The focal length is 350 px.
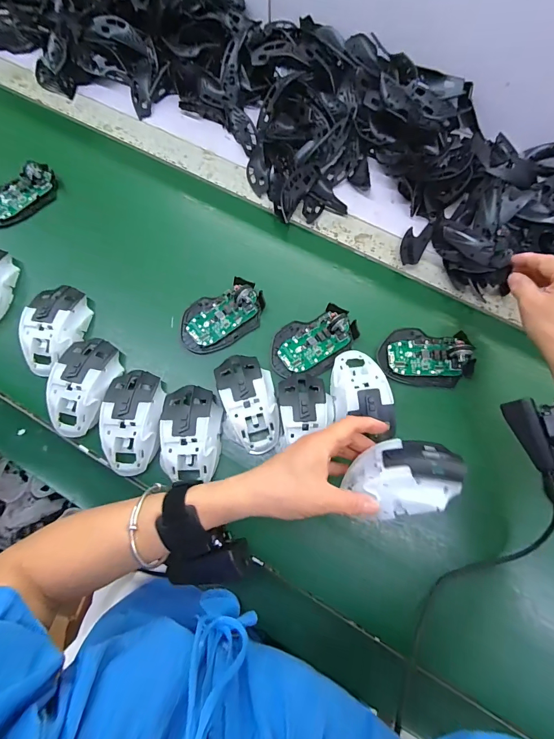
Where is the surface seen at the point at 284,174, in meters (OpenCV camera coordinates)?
(0.010, -0.290, 0.524)

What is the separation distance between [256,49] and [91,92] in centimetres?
28.9

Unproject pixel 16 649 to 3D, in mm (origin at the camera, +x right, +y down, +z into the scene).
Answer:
(-163, 174, 220)

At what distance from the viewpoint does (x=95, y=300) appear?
47.3 cm

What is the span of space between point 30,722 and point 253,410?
27.1 centimetres

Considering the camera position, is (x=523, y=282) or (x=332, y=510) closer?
(x=332, y=510)

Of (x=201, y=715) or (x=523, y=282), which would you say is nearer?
(x=201, y=715)

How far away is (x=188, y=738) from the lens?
0.201 m

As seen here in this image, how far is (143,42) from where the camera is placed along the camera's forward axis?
58.0 centimetres

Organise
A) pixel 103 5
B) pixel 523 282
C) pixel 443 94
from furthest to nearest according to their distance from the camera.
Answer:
pixel 103 5, pixel 443 94, pixel 523 282

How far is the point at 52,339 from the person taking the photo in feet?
1.388

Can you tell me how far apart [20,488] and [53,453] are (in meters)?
0.400

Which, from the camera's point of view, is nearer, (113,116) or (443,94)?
(443,94)

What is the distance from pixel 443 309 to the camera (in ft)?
1.617

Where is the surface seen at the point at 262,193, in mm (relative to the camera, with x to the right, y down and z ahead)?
(-22, -264, 529)

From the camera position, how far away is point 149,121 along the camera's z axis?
0.587m

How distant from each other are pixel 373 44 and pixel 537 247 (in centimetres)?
38.4

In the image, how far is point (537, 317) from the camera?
13.21 inches

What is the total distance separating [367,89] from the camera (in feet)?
1.761

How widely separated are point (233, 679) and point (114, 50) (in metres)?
0.856

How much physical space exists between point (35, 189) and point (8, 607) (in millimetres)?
539

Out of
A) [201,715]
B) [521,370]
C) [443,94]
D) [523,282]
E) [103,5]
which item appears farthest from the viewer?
[103,5]

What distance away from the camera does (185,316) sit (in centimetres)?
46.2
